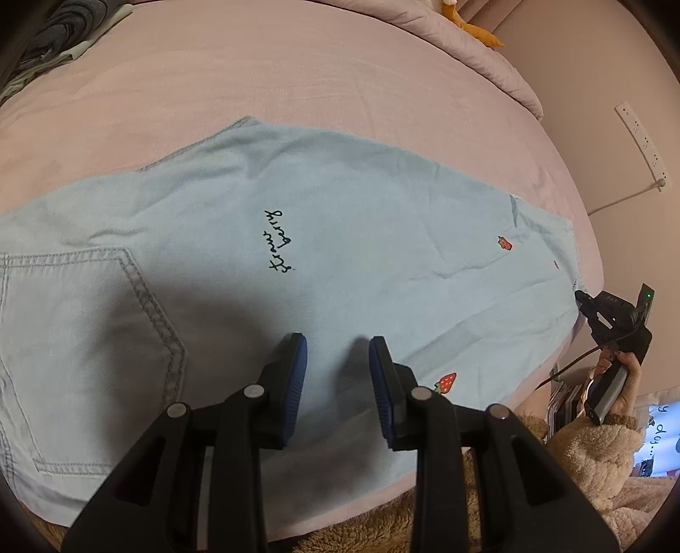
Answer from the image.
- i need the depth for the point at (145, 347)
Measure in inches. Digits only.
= 3.5
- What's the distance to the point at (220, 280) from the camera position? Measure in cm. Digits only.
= 11.3
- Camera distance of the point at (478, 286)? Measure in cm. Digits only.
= 18.3
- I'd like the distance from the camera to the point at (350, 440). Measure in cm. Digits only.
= 11.4
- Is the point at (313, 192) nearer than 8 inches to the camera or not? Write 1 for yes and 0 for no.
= 1
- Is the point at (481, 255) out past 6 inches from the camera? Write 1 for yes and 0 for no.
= 1
